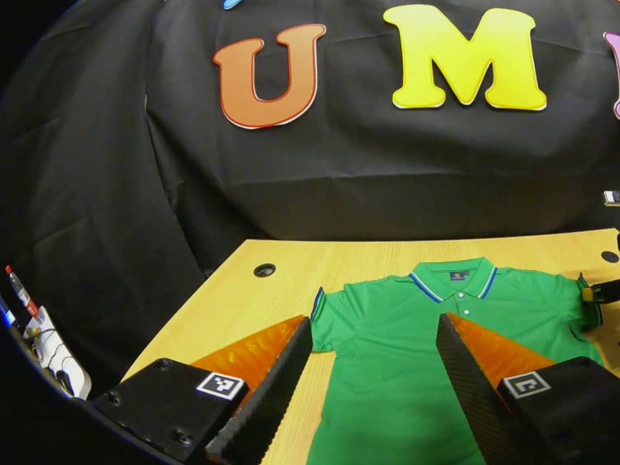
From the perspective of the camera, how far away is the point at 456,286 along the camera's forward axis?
418 mm

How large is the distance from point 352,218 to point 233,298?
346 millimetres

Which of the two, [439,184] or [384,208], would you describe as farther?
[384,208]

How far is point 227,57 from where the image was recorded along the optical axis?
1.715 feet

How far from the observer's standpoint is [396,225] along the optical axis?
0.597m

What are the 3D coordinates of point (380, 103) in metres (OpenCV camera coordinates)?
(0.133, -0.303, 0.472)

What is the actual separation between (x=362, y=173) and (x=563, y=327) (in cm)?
52.4

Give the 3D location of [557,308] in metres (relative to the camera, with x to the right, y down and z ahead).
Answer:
(0.376, 0.154, 0.264)

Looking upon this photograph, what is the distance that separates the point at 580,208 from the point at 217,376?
29.59 inches

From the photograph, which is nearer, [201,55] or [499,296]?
[499,296]

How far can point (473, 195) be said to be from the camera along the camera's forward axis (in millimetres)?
492

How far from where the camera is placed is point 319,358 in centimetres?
34.3

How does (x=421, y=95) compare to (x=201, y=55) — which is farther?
(x=201, y=55)

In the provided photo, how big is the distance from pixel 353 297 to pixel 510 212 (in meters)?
0.421

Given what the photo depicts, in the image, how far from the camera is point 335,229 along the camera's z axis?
65.8cm

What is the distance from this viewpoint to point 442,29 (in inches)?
13.11

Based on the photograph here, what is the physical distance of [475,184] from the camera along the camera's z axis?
1.562ft
